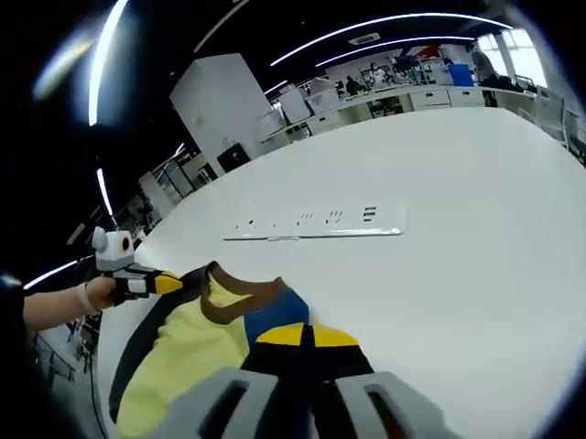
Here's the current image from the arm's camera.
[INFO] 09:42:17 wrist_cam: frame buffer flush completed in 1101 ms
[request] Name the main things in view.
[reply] White table, garment, yellow-tipped grippers, socket strip, forearm, desks, ceiling lights
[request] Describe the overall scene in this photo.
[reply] A wide-angle view shows a large white table with a yellow, black and blue garment lying on it, and yellow-tipped grippers close to the cloth. A white strip of sockets is set into the tabletop. Behind it is an office-like room with cluttered desks, a dark ceiling and bright linear lights.
[request] Could you check which is nearer to the camera, the collar @ (241, 300) or the strip @ (316, 225)?
[reply] the collar
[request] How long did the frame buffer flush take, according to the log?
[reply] The frame buffer flush took 1101 ms.
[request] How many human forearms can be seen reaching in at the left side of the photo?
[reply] Just one
